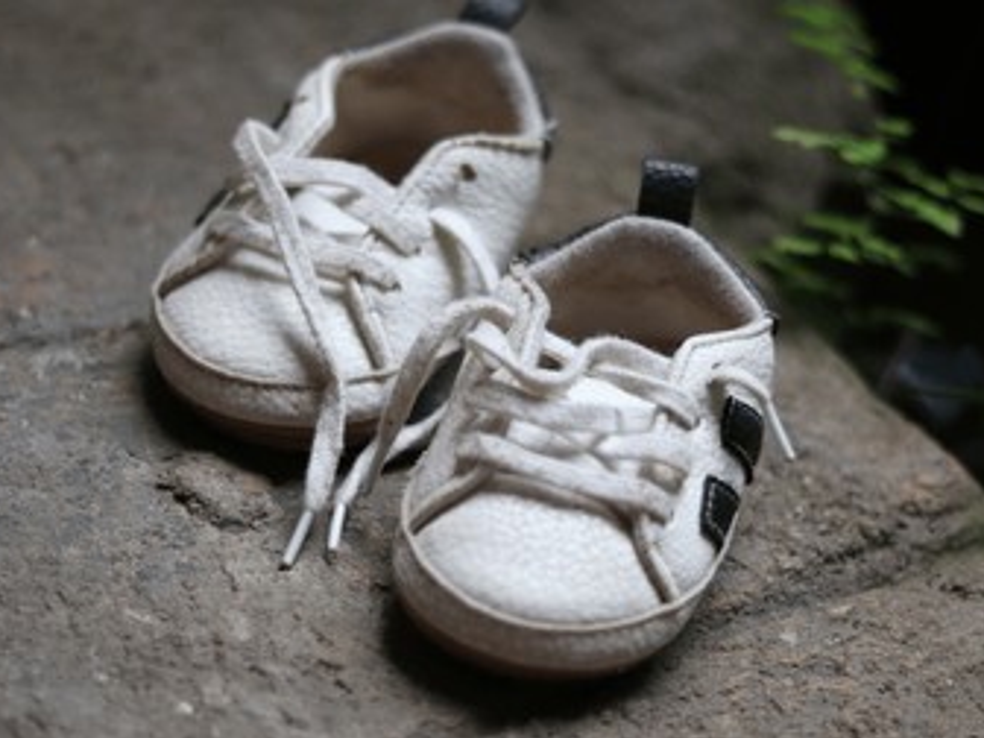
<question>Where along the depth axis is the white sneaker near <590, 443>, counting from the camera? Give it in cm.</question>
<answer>40.7 cm.</answer>
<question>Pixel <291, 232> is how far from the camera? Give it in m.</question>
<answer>0.445 m.</answer>
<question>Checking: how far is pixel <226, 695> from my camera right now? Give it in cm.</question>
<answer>39.8 cm.</answer>
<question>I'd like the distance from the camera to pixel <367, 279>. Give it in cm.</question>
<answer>44.9 cm.</answer>
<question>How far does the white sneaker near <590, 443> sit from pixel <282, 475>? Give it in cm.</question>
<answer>7.3 cm.</answer>
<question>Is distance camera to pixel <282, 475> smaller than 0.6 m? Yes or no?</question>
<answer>Yes.</answer>
